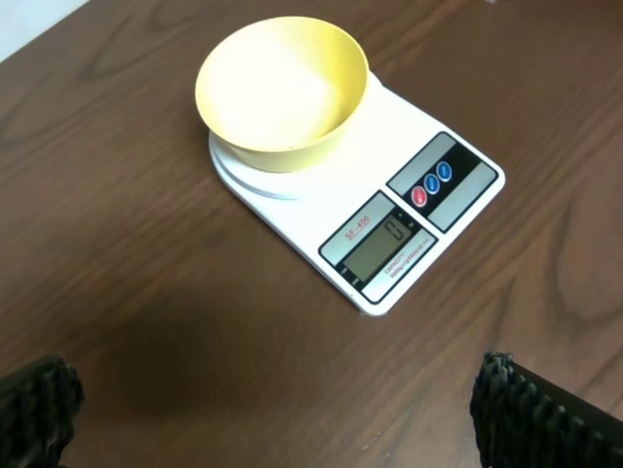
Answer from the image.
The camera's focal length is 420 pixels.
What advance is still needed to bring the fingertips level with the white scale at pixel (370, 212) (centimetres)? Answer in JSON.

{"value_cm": 20.8}

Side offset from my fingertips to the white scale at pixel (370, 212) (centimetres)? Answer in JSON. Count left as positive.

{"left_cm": -6.5}

